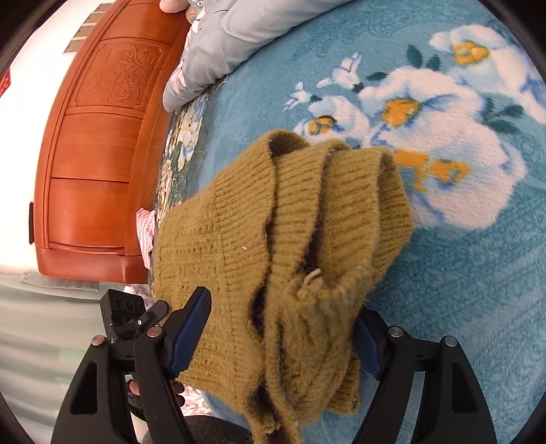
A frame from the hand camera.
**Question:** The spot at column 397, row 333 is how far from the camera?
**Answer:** Close to 0.071 meters.

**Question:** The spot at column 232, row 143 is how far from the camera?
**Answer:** Close to 0.254 meters.

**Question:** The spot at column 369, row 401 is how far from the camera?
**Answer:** Close to 0.092 meters.

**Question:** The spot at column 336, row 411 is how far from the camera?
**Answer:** Close to 0.098 meters.

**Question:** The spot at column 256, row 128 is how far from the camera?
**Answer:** Close to 0.213 meters.

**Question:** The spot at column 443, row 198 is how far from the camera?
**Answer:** Close to 0.077 meters.

